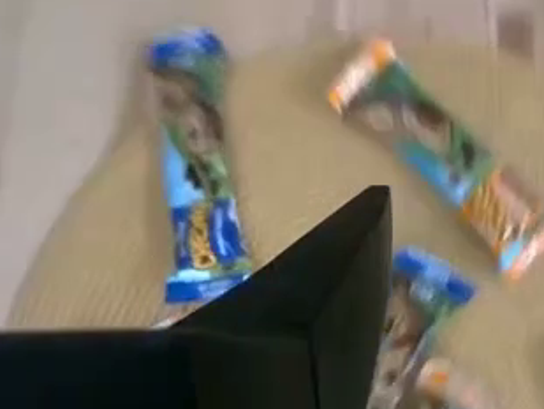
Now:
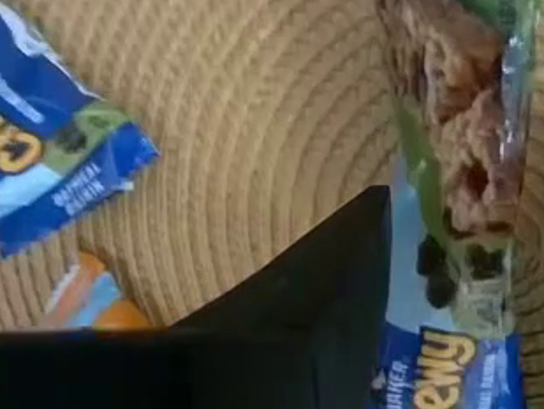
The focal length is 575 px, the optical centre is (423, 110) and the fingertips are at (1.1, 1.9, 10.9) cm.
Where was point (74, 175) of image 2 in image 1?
[216, 280]
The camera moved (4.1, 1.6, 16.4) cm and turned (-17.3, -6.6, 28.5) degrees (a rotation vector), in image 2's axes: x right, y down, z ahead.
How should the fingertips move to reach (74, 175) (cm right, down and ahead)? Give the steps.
Same point in image 1: (216, 280)
Lens distortion: small
With the camera's turn undone = (216, 280) rotated by (17.3, 6.6, -28.5) degrees = (352, 161)
Shift in x = 352 - 74 = 278 px
Pixels from centre = 352 - 423 = -71 px
Depth = (focal length * move right - pixels from centre * move ahead) / shift = (575 * 4.1 - (-71) * 16.4) / 278 = (2357.5 - (-1164.4)) / 278 = 3521.9 / 278 = 12.7 cm
Right of the camera = (x - centre x) * depth / focal length = (74 - 423) * 12.7 / 575 = -7.7 cm
Down from the camera = (y - centre y) * depth / focal length = (175 - 110) * 12.7 / 575 = 1.4 cm
From the fingertips = (right, down, depth) - fingertips = (-7.7, 1.4, 12.7) - (1.1, 1.9, 10.9) = (-8.8, -0.5, 1.8) cm
Between the fingers? no
